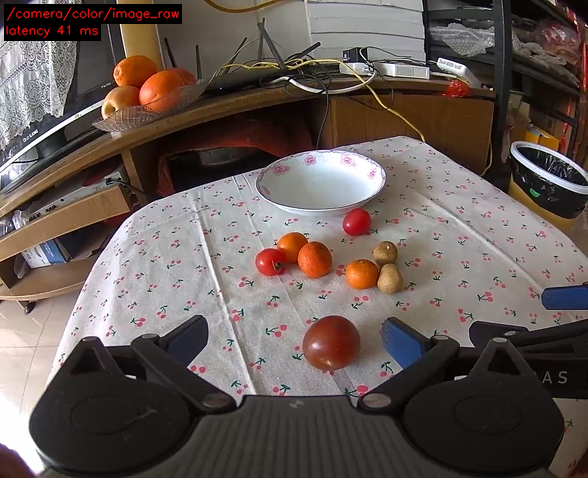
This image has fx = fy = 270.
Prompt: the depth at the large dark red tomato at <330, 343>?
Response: 17.3 centimeters

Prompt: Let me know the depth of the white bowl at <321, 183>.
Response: 39.2 centimeters

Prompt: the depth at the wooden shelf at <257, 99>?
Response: 40.4 centimeters

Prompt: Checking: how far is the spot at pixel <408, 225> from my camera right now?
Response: 30.8 centimeters

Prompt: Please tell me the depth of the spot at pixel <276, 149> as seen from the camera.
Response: 51.6 centimeters

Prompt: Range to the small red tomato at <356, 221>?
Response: 29.5 centimeters

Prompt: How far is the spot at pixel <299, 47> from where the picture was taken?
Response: 62.5 centimeters

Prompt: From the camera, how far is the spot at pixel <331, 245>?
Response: 30.1 centimeters

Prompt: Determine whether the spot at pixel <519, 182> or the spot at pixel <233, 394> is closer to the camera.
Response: the spot at pixel <233, 394>

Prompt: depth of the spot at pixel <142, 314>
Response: 24.3 centimeters

